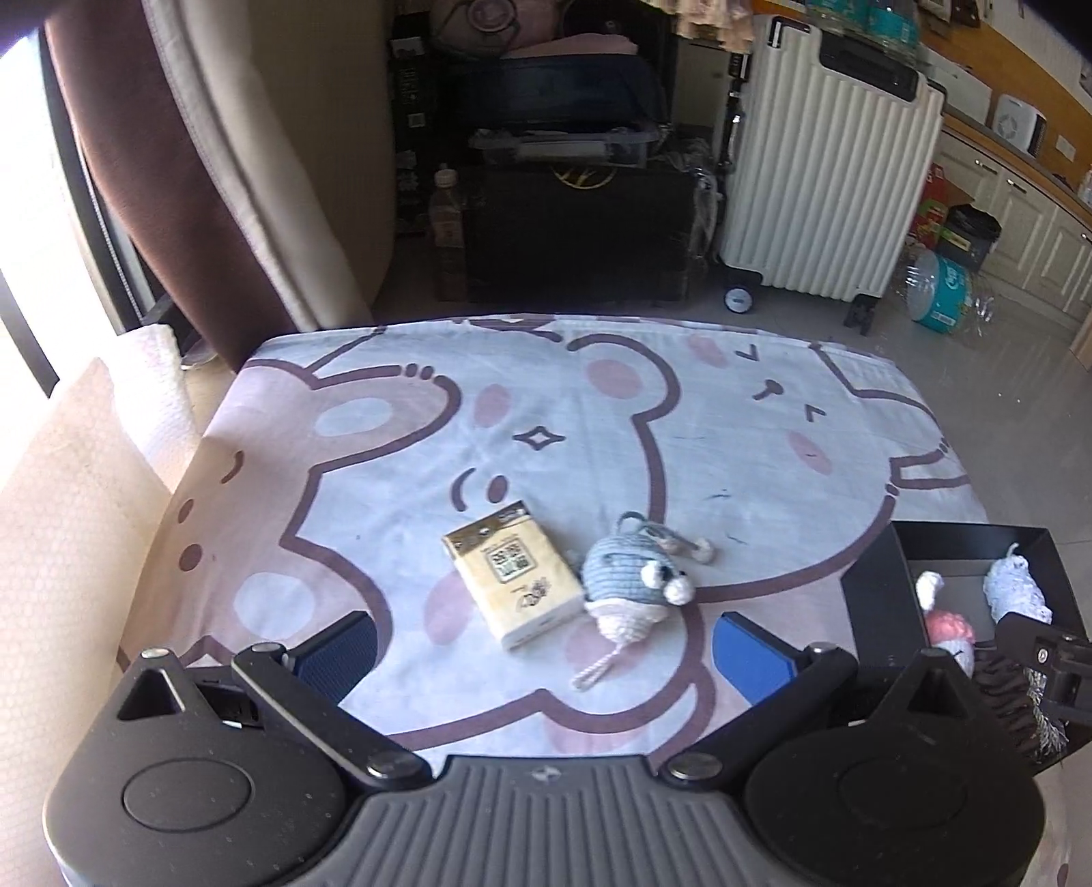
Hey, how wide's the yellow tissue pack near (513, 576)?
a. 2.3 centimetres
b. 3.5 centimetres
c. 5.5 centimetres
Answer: c.
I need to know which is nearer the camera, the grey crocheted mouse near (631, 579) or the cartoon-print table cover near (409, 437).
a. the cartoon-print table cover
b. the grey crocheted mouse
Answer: b.
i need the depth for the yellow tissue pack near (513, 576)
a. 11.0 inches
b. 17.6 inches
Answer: a.
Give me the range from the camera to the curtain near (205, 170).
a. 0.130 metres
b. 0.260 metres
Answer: b.
